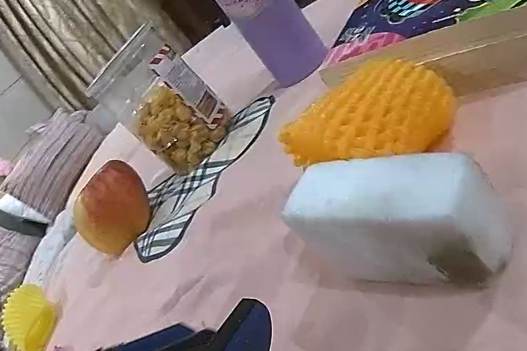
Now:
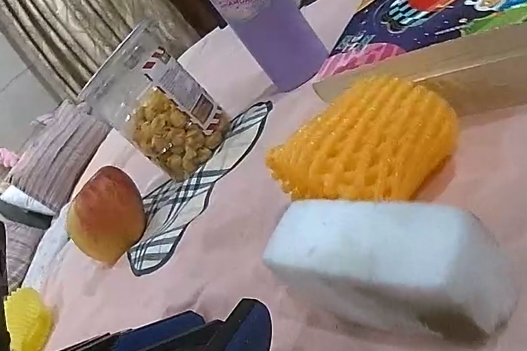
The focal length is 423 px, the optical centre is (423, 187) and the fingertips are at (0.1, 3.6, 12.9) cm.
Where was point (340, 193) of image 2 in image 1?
[352, 155]
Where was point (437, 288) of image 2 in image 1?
[447, 220]
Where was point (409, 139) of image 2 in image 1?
[412, 111]
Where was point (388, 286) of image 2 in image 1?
[402, 223]
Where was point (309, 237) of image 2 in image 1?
[326, 190]
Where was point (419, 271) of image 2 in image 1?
[430, 206]
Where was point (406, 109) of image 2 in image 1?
[409, 85]
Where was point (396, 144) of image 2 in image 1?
[401, 115]
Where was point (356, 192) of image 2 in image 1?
[367, 153]
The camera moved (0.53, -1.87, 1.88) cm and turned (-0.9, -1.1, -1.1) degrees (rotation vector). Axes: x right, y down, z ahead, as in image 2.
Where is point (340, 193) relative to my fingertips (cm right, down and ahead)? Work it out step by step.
In image 1: (352, 155)
Lens distortion: small
With the camera's turn undone = (352, 155) rotated by (0.9, 1.1, 1.1) degrees = (361, 147)
Shift in y = 147 - 193 = -46 px
Pixels from centre = 147 - 187 = -40 px
Depth = (focal length × move down - pixels from centre × move ahead) / shift = (423 × (-1.87) - (-40) × 1.88) / (-46) = (-791.01 - (-75.2)) / (-46) = -715.81 / (-46) = 15.6 cm
Right of the camera = (x - centre x) × depth / focal length = (340 - 423) × 15.6 / 423 = -3.1 cm
Down from the camera = (y - centre y) × depth / focal length = (193 - 187) × 15.6 / 423 = 0.2 cm
Offset = (right, down, depth) - fingertips = (-3.1, 0.2, 15.6) - (0.1, 3.6, 12.9) = (-3.2, -3.4, 2.7) cm
Between the fingers? no
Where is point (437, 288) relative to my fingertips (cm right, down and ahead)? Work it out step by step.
In image 1: (447, 220)
Lens distortion: small
With the camera's turn undone = (447, 220) rotated by (0.9, 1.1, 1.1) degrees = (455, 214)
Shift in y = 214 - 288 = -74 px
Pixels from centre = 214 - 187 = 27 px
Depth = (focal length × move down - pixels from centre × move ahead) / shift = (423 × (-1.87) - 27 × 1.88) / (-74) = (-791.01 - 50.76) / (-74) = -841.77 / (-74) = 11.4 cm
Right of the camera = (x - centre x) × depth / focal length = (437 - 423) × 11.4 / 423 = 0.4 cm
Down from the camera = (y - centre y) × depth / focal length = (288 - 187) × 11.4 / 423 = 2.7 cm
Offset = (right, down, depth) - fingertips = (0.4, 2.7, 11.4) - (0.1, 3.6, 12.9) = (0.3, -0.9, -1.5) cm
Between the fingers? maybe
